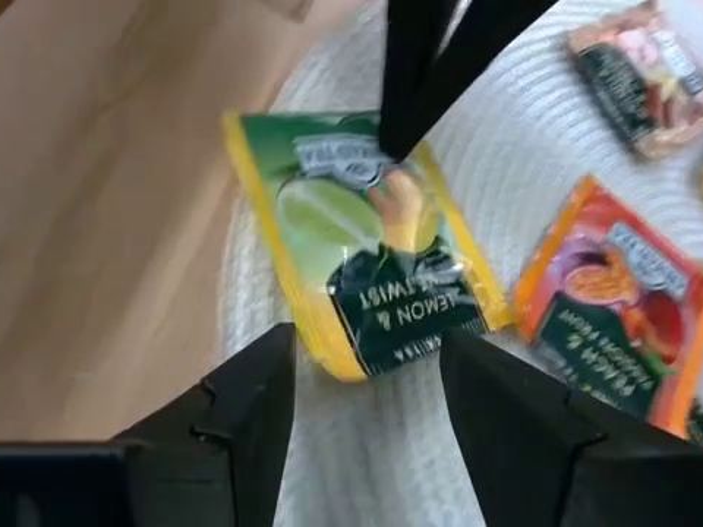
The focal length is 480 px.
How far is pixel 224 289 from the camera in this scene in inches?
4.56

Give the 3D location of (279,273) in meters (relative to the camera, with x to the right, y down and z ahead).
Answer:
(-0.018, 0.002, 0.116)

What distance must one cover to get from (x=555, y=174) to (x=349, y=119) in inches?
3.14

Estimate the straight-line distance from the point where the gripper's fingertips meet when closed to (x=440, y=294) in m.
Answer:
0.03

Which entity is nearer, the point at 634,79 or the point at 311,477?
the point at 311,477

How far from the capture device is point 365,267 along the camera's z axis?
125 millimetres

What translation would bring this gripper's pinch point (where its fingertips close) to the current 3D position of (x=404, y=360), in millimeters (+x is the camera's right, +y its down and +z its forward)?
(7, 5, 11)

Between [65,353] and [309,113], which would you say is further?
[309,113]

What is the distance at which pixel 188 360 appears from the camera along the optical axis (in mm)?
108

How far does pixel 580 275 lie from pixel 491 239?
0.108 feet

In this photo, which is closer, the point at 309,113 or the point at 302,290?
the point at 302,290

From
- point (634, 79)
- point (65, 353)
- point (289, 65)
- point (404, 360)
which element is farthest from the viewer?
point (634, 79)

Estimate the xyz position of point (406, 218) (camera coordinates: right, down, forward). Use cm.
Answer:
(1.5, -1.3, 13.5)

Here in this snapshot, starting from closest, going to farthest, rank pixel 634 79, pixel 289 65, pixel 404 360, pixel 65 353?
pixel 65 353, pixel 404 360, pixel 289 65, pixel 634 79

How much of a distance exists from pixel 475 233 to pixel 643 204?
0.270 feet

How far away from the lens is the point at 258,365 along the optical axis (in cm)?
8.1

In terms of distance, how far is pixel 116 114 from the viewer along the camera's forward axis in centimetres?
12.1

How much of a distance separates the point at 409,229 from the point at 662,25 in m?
0.19

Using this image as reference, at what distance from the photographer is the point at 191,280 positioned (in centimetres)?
11.4

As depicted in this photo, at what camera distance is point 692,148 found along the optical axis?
0.674 feet

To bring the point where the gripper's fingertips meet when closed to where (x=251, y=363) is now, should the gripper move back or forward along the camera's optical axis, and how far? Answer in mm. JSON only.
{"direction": "back", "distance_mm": 28}

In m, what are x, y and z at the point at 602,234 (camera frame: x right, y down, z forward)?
(0.087, -0.010, 0.166)

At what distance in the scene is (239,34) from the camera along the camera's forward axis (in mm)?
144

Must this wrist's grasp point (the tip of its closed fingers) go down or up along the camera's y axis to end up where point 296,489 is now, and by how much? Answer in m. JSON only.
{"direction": "down", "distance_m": 0.031}

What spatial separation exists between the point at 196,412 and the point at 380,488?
65mm

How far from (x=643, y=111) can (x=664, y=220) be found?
0.05 m

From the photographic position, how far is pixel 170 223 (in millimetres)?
117
